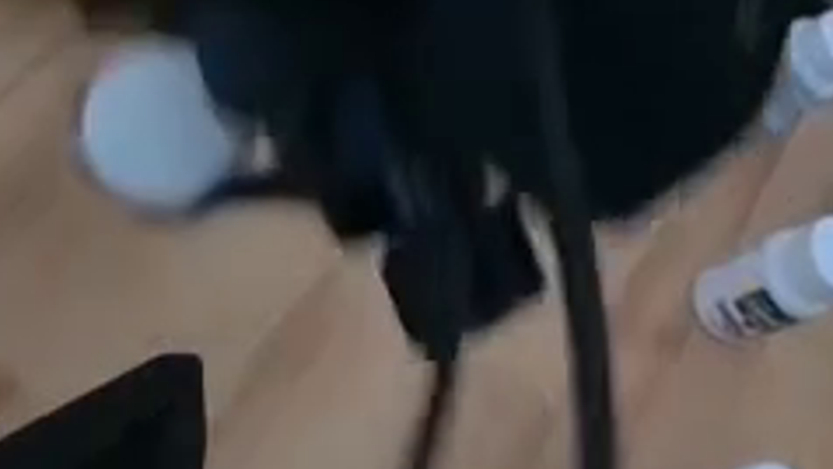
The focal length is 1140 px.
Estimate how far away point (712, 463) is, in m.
0.624
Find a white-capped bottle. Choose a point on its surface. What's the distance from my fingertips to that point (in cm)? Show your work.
Where the fingertips would meet: pixel (568, 416), depth ≈ 11.0 cm
White-capped bottle: pixel (810, 271), depth ≈ 58.5 cm
Forward = object depth - fingertip depth = 58.5 - 11.0 = 47.5 cm
Right of the fingertips ≈ 16.9 cm
Down from the fingertips ≈ 0.8 cm
Distance = √(forward² + right² + down²) = √(47.5² + 16.9² + 0.8²) = 50.4 cm
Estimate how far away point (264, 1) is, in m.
0.250
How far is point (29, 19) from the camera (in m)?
0.516
